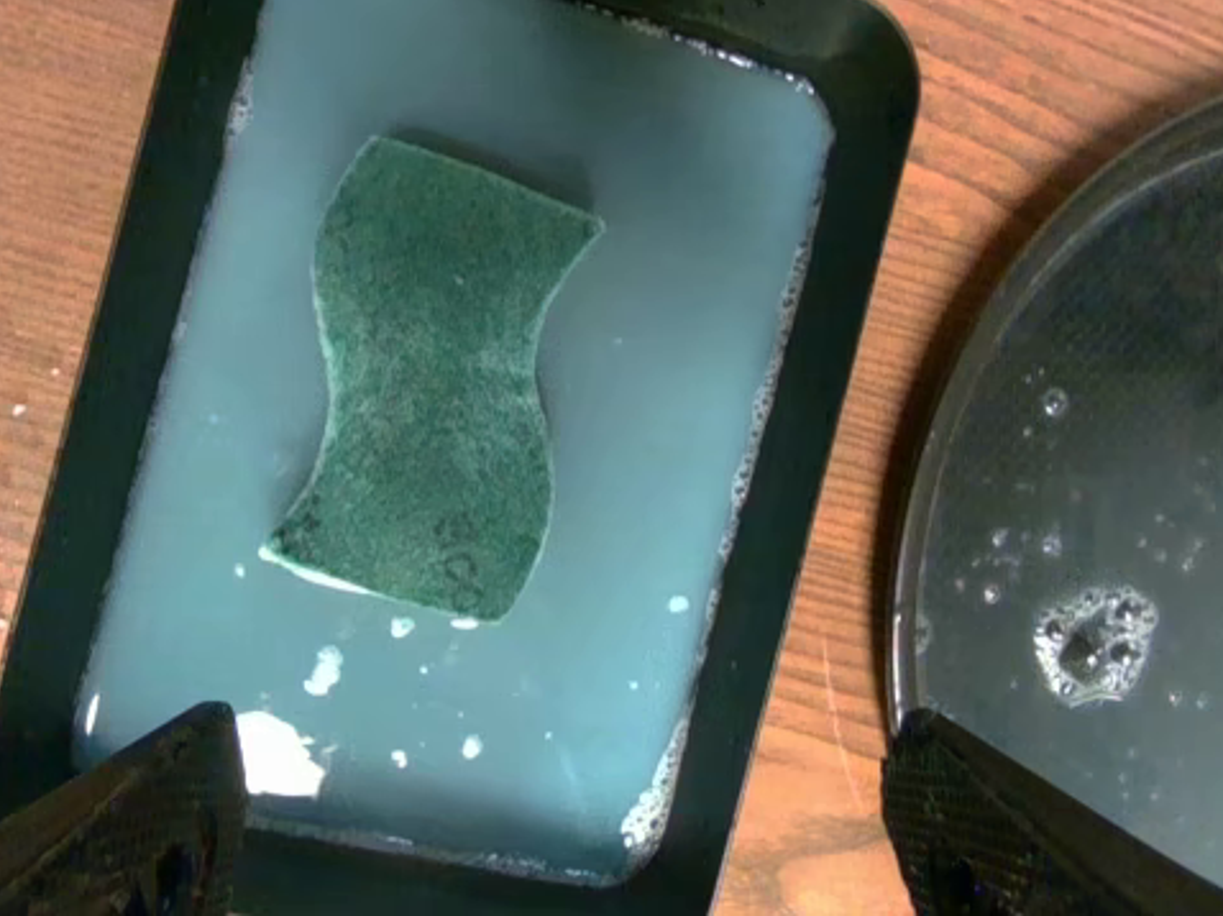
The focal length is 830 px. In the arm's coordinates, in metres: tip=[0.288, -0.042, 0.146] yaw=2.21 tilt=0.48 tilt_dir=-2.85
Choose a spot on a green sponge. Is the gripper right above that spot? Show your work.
Green sponge: pixel (438, 377)
Going straight down, the gripper lands at: (476, 575)
Gap right in the picture ≈ -0.010 m
Gap up in the picture ≈ 0.054 m
Picture right, in the arm's axes = (cos(yaw), sin(yaw)) = (cos(2.21), sin(2.21)) = (-0.597, 0.803)
Picture up, in the arm's axes = (-sin(yaw), cos(yaw)) = (-0.803, -0.597)
Move = gap right * picture right + gap up * picture up = -0.010 * (-0.597, 0.803) + 0.054 * (-0.803, -0.597) = (-0.037, -0.040) m
Target = tip + move = (0.288, -0.042) + (-0.037, -0.040) = (0.251, -0.082) m
Length of the move = sqrt((-0.037)^2 + (-0.040)^2) = 0.054 m
Lined up (within 0.02 m)? 0.054 >= 0.02, so no
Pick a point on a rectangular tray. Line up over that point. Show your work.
Rectangular tray: pixel (832, 405)
Going straight down, the gripper lands at: (476, 575)
Gap right in the picture ≈ 0.097 m
Gap up in the picture ≈ 0.048 m
Picture right, in the arm's axes = (cos(yaw), sin(yaw)) = (cos(2.21), sin(2.21)) = (-0.597, 0.803)
Picture up, in the arm's axes = (-sin(yaw), cos(yaw)) = (-0.803, -0.597)
Move = gap right * picture right + gap up * picture up = 0.097 * (-0.597, 0.803) + 0.048 * (-0.803, -0.597) = (-0.096, 0.049) m
Target = tip + move = (0.288, -0.042) + (-0.096, 0.049) = (0.192, 0.007) m
Length of the move = sqrt((-0.096)^2 + 0.049^2) = 0.108 m
Lined up before moving (within 0.02 m)? 0.108 >= 0.02, so no
